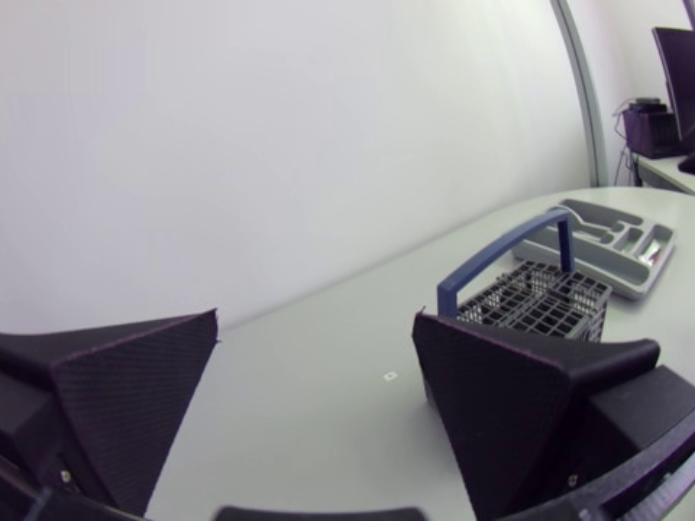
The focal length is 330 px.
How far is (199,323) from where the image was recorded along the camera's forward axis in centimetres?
8.8

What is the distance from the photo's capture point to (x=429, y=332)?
0.097 metres

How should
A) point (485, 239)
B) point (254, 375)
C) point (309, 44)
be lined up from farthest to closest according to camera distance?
point (485, 239)
point (309, 44)
point (254, 375)

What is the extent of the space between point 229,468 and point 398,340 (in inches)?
13.46

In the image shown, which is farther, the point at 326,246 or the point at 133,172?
the point at 326,246

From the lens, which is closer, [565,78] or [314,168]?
[314,168]

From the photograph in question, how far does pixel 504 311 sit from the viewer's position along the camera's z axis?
33.6cm

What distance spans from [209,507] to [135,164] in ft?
2.184

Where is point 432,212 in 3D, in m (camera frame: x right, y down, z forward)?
(0.240, -0.134, 0.898)

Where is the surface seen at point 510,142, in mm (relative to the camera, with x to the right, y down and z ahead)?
(557, -383, 958)

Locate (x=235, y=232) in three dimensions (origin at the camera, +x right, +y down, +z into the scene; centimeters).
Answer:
(-25.4, -6.2, 71.2)

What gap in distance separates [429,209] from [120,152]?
2.618ft

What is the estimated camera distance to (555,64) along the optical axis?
979 mm

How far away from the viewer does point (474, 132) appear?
890mm

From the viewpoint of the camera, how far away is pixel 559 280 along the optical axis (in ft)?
1.147

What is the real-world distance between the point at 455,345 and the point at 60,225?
0.834m

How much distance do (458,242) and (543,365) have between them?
0.843 m

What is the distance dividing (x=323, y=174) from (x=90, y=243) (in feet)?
1.918

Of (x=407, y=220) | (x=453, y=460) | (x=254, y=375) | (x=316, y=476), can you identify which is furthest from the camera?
(x=407, y=220)

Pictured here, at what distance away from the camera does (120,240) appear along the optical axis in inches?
24.16

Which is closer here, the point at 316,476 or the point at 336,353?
the point at 316,476

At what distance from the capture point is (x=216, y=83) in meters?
0.603

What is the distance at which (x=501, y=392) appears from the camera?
59 mm
